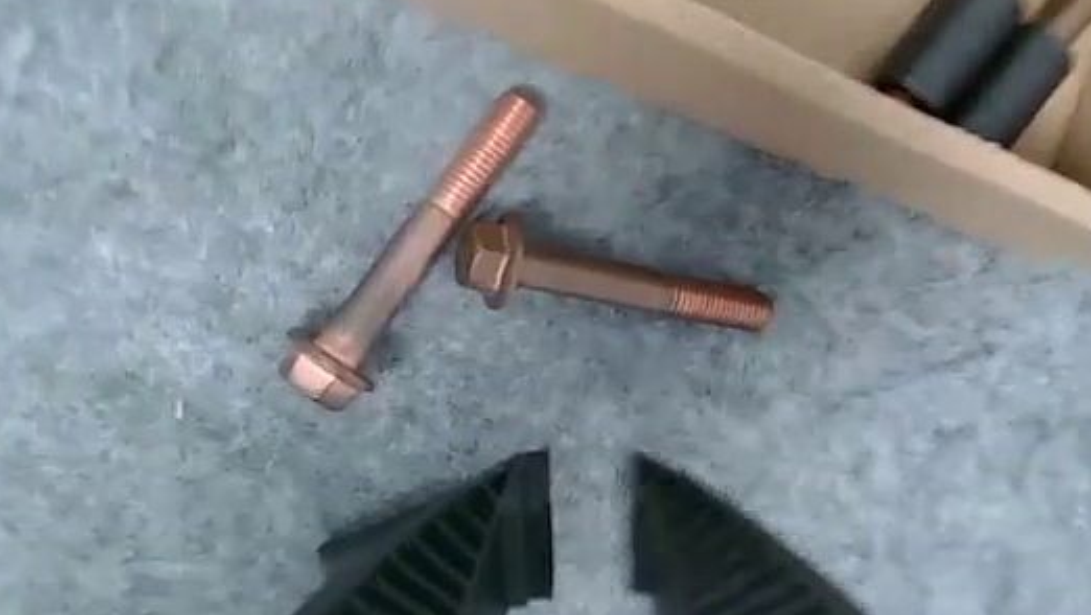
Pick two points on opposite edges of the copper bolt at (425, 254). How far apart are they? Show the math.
Actual size ≈ 7.4 cm
Edge pixels: (307, 397), (537, 121)
Size in pixels = √((537 − 307)² + (397 − 121)²) = 359 px
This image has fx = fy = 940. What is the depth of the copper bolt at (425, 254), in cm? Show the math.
Distance from the camera = focal length × actual size ÷ size in pixels = 940 × 7.4 ÷ 359 = 19.4 cm
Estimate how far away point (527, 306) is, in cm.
21.2
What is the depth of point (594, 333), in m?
0.22
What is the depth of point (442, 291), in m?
0.21
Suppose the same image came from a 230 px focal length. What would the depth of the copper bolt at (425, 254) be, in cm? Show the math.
Distance from the camera = focal length × actual size ÷ size in pixels = 230 × 7.4 ÷ 359 = 4.7 cm
